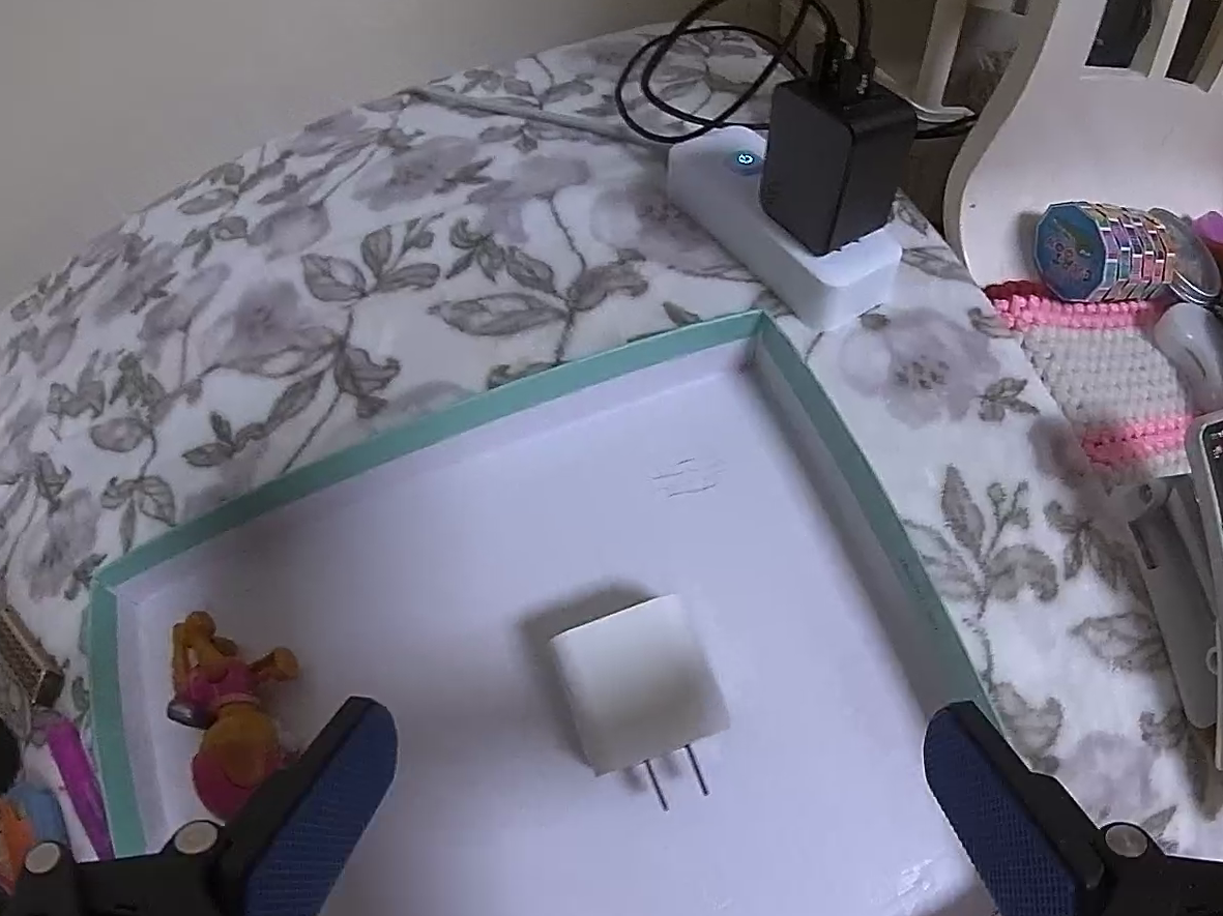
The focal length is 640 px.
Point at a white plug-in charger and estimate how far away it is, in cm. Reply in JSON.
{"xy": [634, 683], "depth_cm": 17.3}
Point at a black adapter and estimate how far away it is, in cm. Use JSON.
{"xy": [836, 171], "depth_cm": 19.6}
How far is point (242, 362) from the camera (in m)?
0.26
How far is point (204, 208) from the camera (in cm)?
32.2
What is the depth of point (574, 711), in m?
0.17
